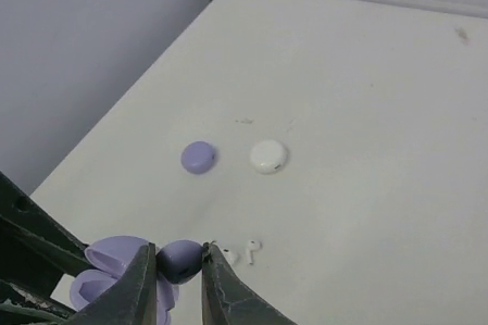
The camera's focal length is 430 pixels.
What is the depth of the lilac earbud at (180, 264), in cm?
14.7
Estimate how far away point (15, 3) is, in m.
0.642
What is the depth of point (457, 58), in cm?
52.9
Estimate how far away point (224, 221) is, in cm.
54.7
